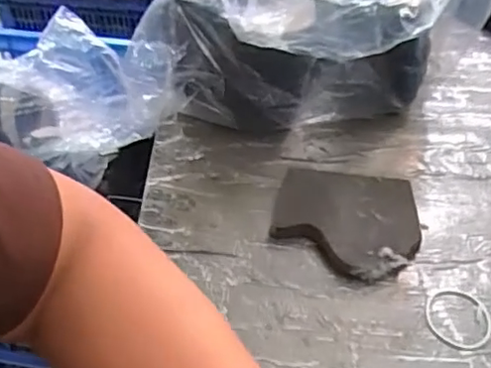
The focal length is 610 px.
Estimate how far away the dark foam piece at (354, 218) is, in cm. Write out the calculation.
Edge pixels: (269, 229), (421, 229)
Actual span ≈ 11.8 cm
Apparent span = 421 − 269 = 152 px
Depth = focal length × actual span / apparent span = 610 × 11.8 / 152 = 47.4 cm
